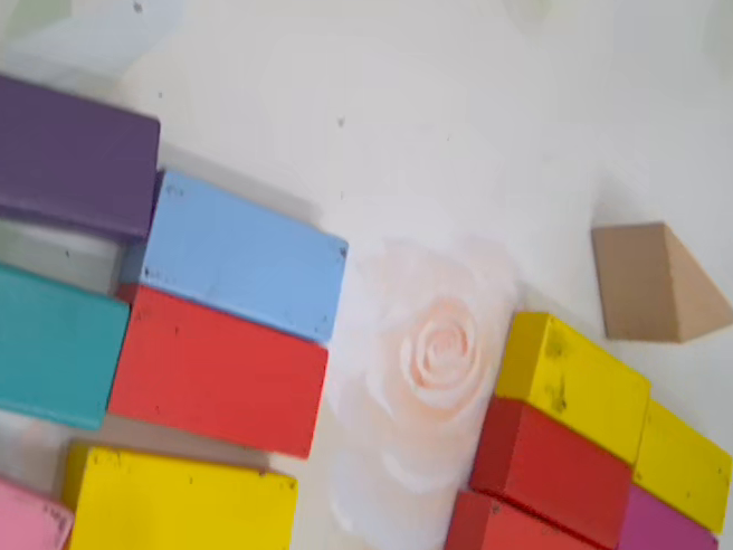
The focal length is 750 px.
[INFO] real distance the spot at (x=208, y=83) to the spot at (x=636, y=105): 20 cm.
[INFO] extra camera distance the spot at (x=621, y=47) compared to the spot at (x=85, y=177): 17 cm.
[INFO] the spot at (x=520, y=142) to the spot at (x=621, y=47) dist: 8 cm.
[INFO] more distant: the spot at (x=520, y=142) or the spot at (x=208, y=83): The spot at (x=520, y=142).
